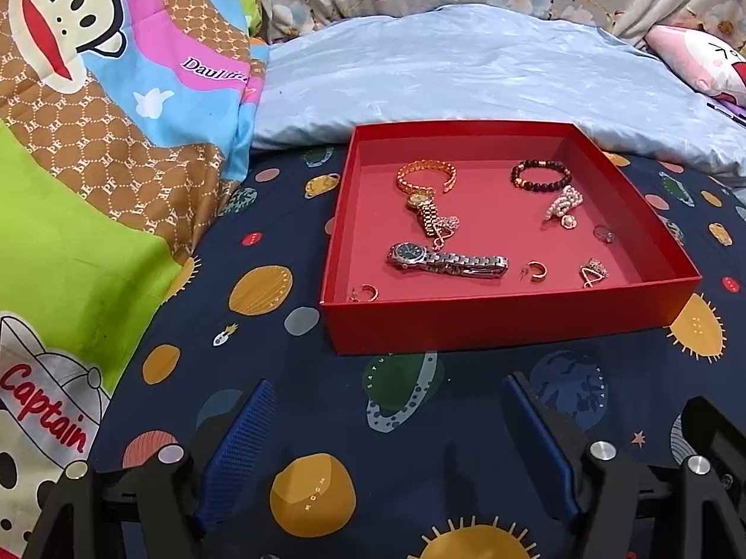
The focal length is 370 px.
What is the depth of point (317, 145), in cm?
43.7
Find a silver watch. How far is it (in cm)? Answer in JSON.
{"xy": [406, 254], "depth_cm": 26.4}
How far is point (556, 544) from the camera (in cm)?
13.0
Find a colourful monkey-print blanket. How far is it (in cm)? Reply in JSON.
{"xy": [135, 136], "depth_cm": 31.3}
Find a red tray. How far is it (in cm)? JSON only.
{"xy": [422, 310], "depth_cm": 18.6}
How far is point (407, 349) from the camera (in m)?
0.213
